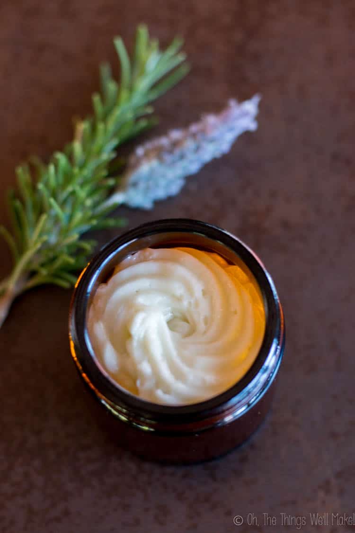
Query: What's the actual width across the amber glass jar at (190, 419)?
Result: The amber glass jar at (190, 419) has a width of 51 mm.
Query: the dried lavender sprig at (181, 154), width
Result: Side to side, the width of the dried lavender sprig at (181, 154) is about 14 mm.
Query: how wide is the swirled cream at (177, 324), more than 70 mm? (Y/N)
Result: N.
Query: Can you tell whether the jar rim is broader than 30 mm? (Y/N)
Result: Y.
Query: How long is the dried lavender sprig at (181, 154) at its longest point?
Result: Based on the photo, the length of the dried lavender sprig at (181, 154) is estimated at 54 mm.
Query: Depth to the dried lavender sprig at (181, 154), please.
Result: From the lens, the dried lavender sprig at (181, 154) is about 281 mm away.
